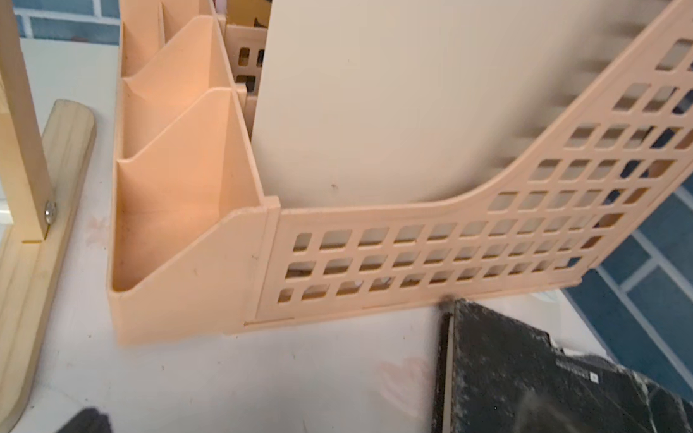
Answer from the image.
- Report the depth value at pixel (x=631, y=17).
A) 5.8 centimetres B) 42.1 centimetres C) 21.7 centimetres D) 11.2 centimetres
- C
- Tell me the distance from the camera to pixel (x=511, y=373).
A) 48.4 centimetres B) 92.5 centimetres C) 25.4 centimetres D) 13.3 centimetres
- C
- Pixel (x=198, y=149) is less than 19 centimetres from camera, true?
A) No B) Yes
- A
- Depth reading at pixel (x=121, y=348)?
A) 21.7 centimetres B) 11.1 centimetres
- A
- Is the distance from the camera to pixel (x=275, y=296) smaller than the distance from the camera to pixel (x=580, y=365)?
A) Yes B) No
- A
